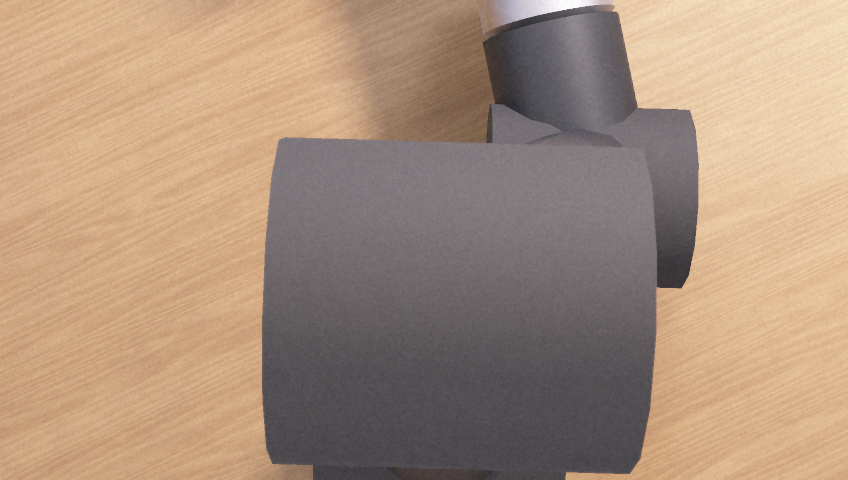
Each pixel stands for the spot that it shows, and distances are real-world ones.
The segment joining the spot at pixel (595, 244) and the spot at pixel (36, 86) has a length of 0.447 m.
The image puts the spot at pixel (459, 434) at a depth of 0.326 m.
The direct distance between the spot at pixel (624, 118) and the spot at pixel (514, 73) works out to 0.047 m.
The camera's distance to the spot at pixel (624, 118) comes out to 0.614 m.
The spot at pixel (765, 220) lies at roughly 0.698 m from the camera.
The direct distance between the spot at pixel (459, 434) and the spot at pixel (765, 220) works out to 0.403 m.
The distance from the camera to the spot at pixel (662, 213) is 0.599 m.
The z-distance from the camera to the spot at pixel (514, 73) is 0.615 m.
